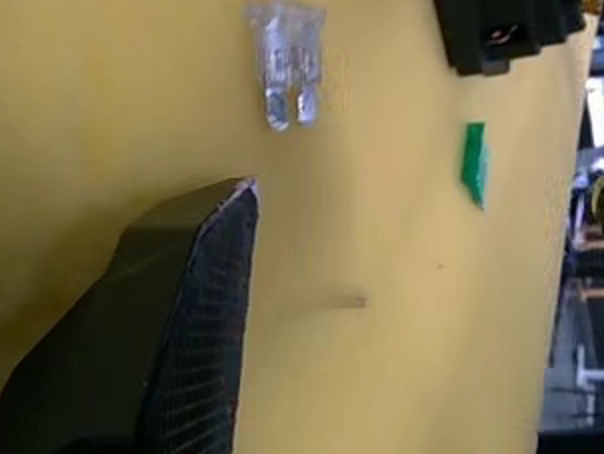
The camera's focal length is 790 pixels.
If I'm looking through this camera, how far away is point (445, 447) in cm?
About 17.5 centimetres.
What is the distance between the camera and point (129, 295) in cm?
About 7.0 centimetres.
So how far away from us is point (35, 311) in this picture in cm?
About 8.2 centimetres.
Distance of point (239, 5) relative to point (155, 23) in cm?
About 2.0 centimetres.
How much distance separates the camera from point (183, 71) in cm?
About 10.1 centimetres.
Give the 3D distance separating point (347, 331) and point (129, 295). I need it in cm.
About 7.0 centimetres.
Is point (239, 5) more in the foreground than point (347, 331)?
Yes.
